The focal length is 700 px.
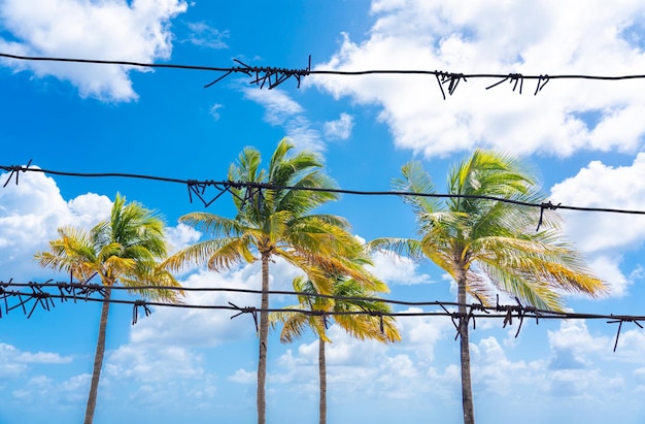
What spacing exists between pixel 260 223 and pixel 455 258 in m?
5.78

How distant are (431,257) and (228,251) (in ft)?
20.2

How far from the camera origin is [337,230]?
21375 mm

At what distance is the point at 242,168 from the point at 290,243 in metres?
3.18

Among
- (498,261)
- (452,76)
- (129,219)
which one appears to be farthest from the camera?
(129,219)

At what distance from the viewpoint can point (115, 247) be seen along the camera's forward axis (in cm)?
2272

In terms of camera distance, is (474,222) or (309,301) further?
(309,301)

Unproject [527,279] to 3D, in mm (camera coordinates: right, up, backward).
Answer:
(5650, -1850, -19281)

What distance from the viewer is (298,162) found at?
2259 centimetres

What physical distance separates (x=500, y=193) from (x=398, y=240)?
328 cm

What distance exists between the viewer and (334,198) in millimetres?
22734

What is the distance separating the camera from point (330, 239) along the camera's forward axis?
69.7 feet

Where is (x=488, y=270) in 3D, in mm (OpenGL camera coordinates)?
(4820, -1701, -20219)

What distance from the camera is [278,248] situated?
72.5ft

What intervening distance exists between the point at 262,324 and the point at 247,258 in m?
2.26

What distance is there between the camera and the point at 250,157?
23.2 metres

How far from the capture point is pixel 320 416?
25172 mm

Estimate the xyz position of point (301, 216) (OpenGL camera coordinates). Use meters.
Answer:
(-0.68, -0.13, -22.55)

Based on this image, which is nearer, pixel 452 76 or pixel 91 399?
pixel 452 76

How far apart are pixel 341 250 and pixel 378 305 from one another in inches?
132

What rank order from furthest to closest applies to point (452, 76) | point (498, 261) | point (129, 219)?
point (129, 219)
point (498, 261)
point (452, 76)

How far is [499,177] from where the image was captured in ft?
66.4
